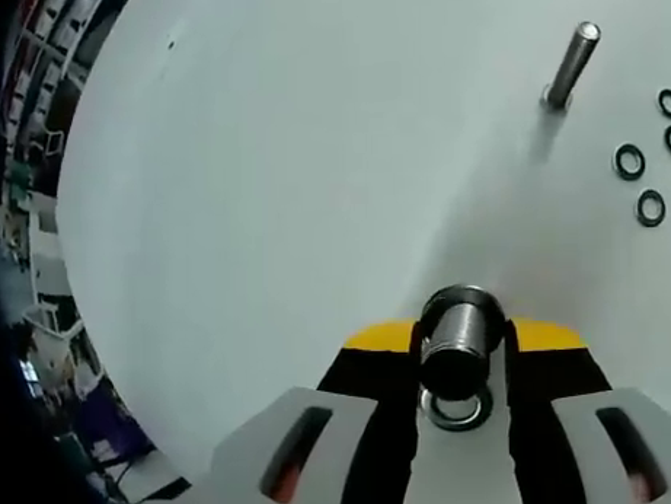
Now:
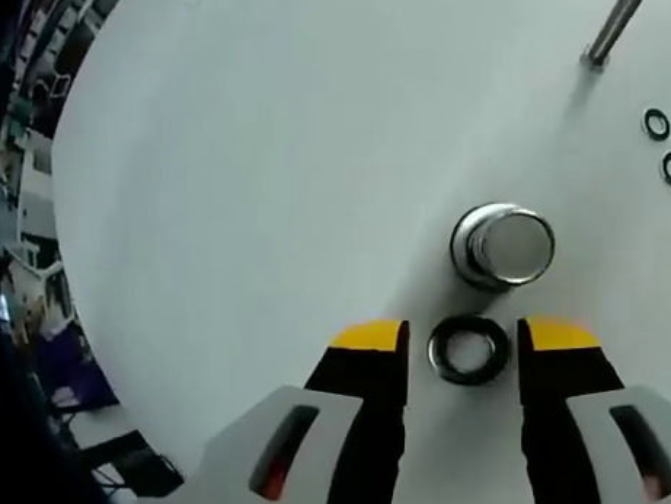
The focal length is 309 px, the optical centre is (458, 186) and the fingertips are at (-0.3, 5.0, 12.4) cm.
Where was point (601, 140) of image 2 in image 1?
[569, 191]
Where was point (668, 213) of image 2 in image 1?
[650, 251]
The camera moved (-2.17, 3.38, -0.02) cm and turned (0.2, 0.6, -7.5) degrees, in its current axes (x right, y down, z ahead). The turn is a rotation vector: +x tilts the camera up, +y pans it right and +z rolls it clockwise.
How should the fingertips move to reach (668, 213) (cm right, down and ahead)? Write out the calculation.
Match in image 1: (650, 251)
Lens distortion: too large to triangulate
Depth ≈ 13.7 cm
Right of the camera ≈ 11.2 cm
Down from the camera ≈ 1.5 cm
Offset = (right, down, depth) - fingertips = (11.2, 1.5, 13.7) - (-0.3, 5.0, 12.4) = (11.5, -3.5, 1.3) cm
If I closed now, would that point be between the fingertips? no
